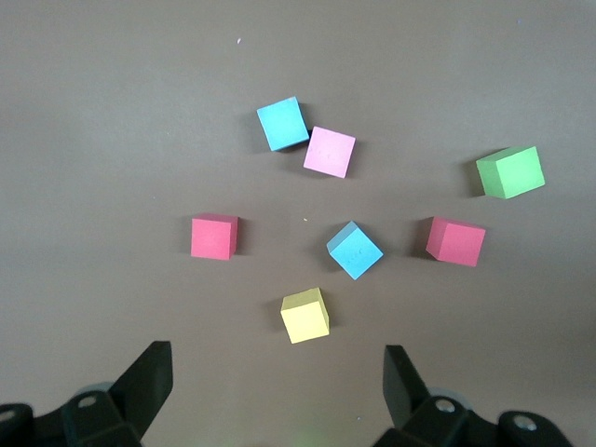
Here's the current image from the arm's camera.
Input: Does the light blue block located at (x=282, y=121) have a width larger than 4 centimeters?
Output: Yes.
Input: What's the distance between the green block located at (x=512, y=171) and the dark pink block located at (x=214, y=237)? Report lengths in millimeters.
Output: 451 millimeters.
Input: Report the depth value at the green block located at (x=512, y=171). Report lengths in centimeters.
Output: 52.3 centimeters.
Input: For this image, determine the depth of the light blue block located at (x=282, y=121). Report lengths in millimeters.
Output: 513 millimeters.
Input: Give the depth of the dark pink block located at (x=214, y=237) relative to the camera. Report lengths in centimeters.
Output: 54.5 centimeters.
